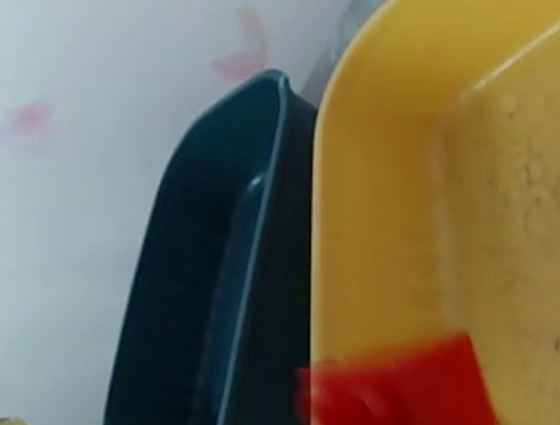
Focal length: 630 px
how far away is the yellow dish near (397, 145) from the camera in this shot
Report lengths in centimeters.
The distance between the lens and the yellow dish near (397, 145) is 28.3 cm.

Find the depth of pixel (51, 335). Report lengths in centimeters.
The camera is separated from pixel (51, 335) by 54.5 cm.

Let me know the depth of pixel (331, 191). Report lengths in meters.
The distance from the camera to pixel (331, 191) is 0.254 m.

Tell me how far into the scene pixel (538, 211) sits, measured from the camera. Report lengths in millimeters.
In camera coordinates, pixel (538, 211) has a depth of 230 mm.

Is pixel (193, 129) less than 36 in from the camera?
Yes.

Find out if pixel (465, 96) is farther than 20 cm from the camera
Yes.

